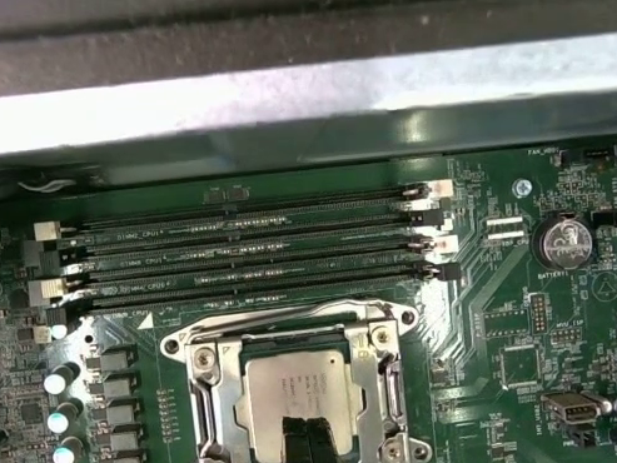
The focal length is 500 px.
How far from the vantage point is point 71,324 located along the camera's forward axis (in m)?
0.184

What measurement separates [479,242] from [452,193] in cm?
3.3

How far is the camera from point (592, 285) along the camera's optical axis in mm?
210

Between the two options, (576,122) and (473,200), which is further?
(473,200)

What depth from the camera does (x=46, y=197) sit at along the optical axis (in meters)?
0.184

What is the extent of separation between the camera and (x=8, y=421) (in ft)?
0.607

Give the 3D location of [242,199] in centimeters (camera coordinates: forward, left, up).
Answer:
(19.3, 2.6, 1.2)

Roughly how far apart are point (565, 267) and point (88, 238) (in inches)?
7.37

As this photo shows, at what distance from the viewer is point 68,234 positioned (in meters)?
0.178

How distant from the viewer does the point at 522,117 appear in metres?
0.145

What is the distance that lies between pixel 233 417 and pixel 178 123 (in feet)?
0.541

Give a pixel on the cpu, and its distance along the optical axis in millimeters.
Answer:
(292, 397), 189 millimeters

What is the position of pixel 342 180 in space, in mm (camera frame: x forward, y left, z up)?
(197, -13, 20)

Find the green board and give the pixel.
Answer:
(502, 319)

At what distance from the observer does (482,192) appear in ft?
0.670

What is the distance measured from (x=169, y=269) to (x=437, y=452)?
5.18 inches

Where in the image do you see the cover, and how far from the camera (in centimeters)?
(389, 387), 19.5 centimeters

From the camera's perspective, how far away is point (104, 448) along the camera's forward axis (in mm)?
188

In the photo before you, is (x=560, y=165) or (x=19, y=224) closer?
(x=19, y=224)
